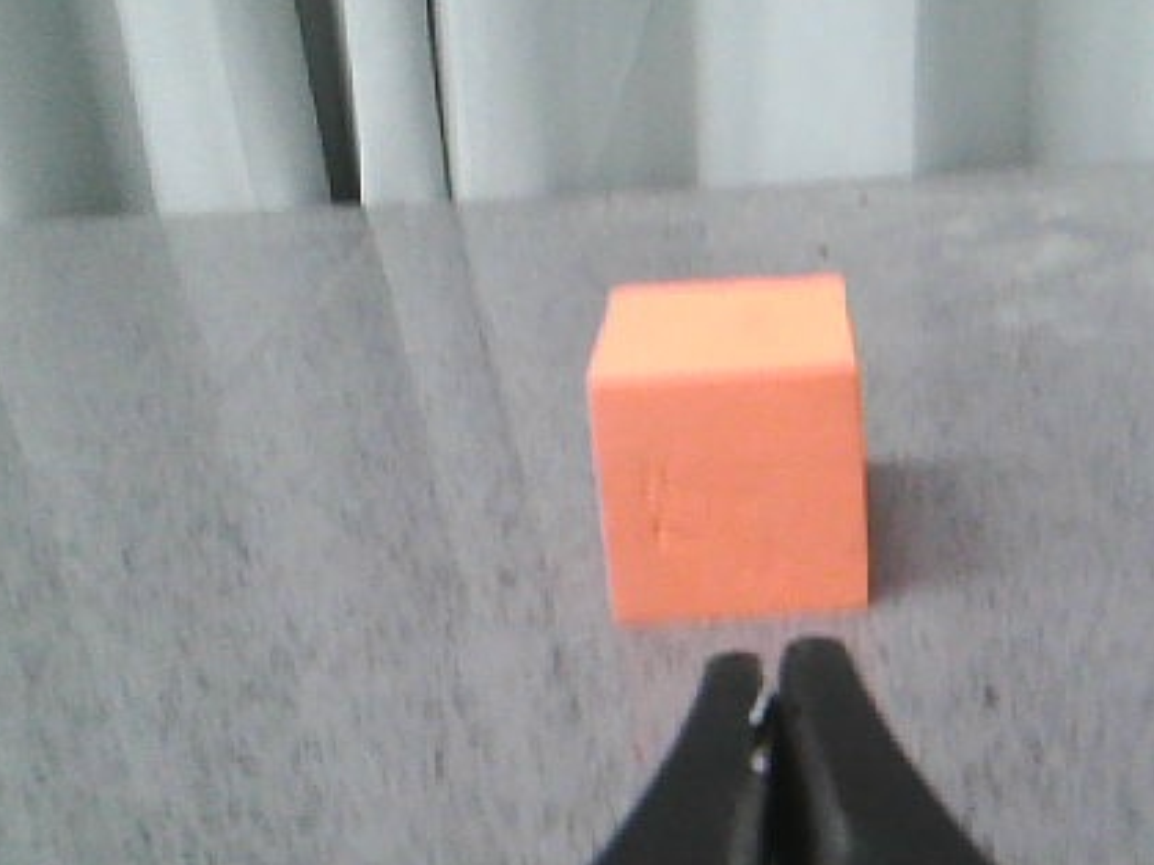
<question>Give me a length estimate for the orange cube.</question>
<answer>8.4cm.</answer>
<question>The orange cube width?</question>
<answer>5.9cm.</answer>
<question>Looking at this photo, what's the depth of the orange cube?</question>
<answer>29.8cm.</answer>
